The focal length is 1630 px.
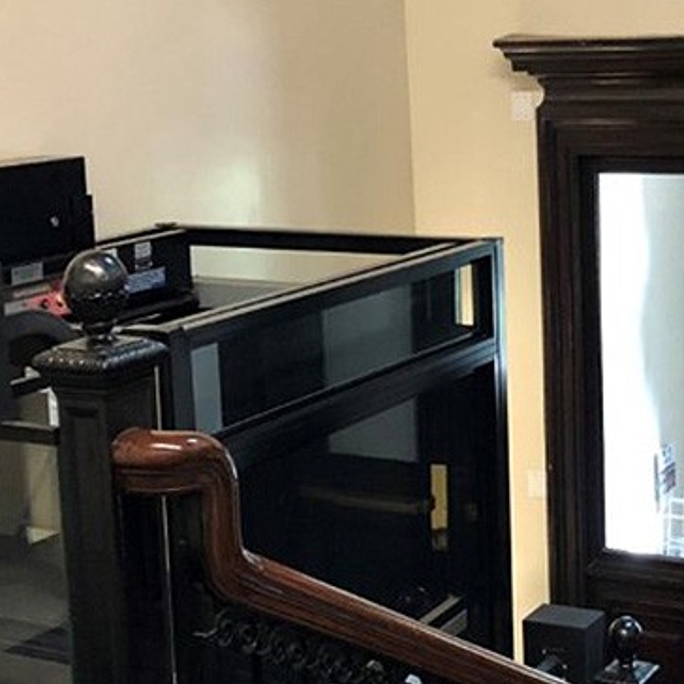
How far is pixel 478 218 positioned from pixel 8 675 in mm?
3627

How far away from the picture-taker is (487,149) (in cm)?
582

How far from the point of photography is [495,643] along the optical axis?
4.00m

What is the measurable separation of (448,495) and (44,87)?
4.99 feet

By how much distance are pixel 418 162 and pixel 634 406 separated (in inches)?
46.8

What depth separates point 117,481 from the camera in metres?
2.26

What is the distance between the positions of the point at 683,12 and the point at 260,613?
3540 millimetres

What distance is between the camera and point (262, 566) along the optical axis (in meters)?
2.39

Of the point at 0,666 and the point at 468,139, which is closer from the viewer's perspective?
the point at 0,666

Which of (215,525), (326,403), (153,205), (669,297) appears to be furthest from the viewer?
(669,297)

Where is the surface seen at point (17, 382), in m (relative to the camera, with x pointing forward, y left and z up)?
(2.61, 0.50, -0.06)

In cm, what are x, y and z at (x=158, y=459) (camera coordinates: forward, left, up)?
(223, 24, -16)

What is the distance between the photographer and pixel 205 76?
492 cm

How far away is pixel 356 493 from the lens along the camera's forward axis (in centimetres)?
351

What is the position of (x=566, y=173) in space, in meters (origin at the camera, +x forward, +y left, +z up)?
(5.64, -0.78, 0.59)

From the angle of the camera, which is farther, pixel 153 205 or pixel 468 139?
pixel 468 139

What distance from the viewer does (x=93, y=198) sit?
14.8ft

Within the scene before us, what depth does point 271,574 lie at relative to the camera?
2.40m

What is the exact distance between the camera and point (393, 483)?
12.0ft

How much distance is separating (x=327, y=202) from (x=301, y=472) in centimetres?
232

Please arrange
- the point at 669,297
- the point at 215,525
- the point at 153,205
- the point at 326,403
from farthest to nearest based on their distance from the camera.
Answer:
the point at 669,297 → the point at 153,205 → the point at 326,403 → the point at 215,525

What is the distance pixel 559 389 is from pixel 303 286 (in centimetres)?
266

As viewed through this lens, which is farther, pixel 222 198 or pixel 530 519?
pixel 530 519
